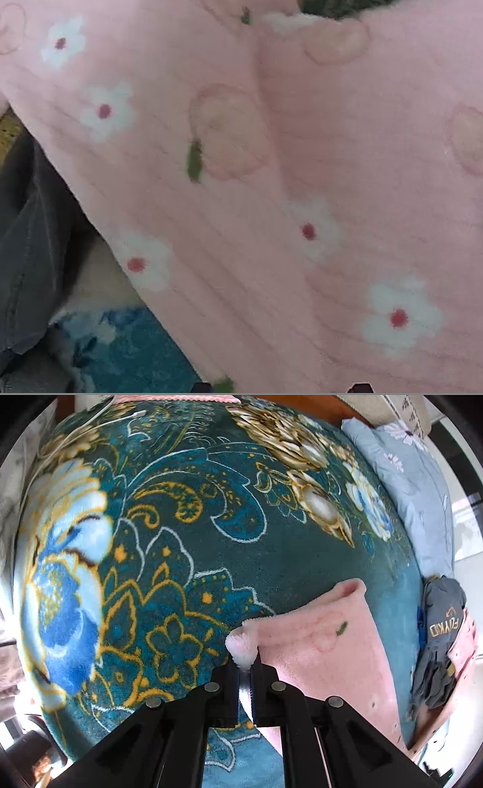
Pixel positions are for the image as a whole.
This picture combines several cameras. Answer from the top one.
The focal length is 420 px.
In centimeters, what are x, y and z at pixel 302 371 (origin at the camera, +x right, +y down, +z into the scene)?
(2.5, 7.4, 16.4)

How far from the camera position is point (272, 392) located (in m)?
0.17

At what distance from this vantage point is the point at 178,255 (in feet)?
0.61

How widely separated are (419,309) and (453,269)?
23 millimetres

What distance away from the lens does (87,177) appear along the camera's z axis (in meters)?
0.21

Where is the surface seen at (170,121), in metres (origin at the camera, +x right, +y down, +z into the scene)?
(-0.035, -0.038, 0.201)

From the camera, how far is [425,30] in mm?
209

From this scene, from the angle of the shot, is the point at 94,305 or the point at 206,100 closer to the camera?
the point at 206,100

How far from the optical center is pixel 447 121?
0.626 ft

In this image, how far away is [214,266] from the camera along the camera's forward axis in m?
0.18

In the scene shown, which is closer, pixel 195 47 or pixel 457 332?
pixel 457 332

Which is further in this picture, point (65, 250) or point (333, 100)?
point (65, 250)

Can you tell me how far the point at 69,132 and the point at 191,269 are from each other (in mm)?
108

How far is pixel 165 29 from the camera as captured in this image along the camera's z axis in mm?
213

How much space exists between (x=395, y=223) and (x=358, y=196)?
0.02 meters

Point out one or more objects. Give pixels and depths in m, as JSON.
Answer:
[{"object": "pink fleece garment", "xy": [472, 228], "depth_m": 0.167}]

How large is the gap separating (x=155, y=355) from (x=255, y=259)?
11.9 cm

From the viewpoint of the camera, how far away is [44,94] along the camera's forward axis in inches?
8.99
